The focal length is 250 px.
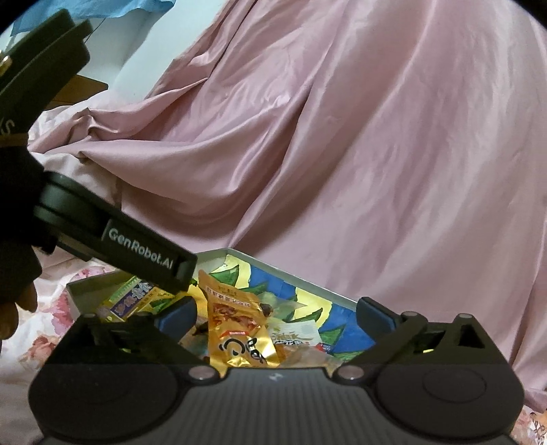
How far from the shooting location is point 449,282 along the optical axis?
0.339 metres

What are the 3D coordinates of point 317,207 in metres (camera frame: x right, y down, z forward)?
(0.073, -0.056, 0.451)

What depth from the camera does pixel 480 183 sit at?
0.287 metres

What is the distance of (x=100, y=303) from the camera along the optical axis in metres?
0.182

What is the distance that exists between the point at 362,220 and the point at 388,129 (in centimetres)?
18.4

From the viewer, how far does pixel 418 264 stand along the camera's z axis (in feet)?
1.147

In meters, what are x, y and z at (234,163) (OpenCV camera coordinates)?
(-0.062, -0.111, 0.359)

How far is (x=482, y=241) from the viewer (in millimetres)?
305

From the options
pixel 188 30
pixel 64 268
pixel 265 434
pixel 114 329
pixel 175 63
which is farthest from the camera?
pixel 188 30

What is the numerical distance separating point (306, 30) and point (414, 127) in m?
0.298

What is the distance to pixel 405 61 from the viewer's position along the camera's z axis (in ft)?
1.248

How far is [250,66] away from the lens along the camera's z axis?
411mm

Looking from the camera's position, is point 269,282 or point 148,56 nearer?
point 269,282

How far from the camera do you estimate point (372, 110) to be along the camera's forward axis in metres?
0.415

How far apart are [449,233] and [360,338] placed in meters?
0.212

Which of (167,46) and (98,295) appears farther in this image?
(167,46)

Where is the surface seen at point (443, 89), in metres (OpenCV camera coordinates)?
(0.302, -0.269, 0.323)

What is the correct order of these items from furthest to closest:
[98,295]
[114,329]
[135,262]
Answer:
[98,295]
[135,262]
[114,329]

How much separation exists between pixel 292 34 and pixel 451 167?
0.405 meters

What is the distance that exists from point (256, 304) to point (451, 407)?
18.3 centimetres

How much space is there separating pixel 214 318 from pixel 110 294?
0.410 feet

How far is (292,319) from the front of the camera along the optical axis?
29.7 cm

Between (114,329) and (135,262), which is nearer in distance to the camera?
(114,329)
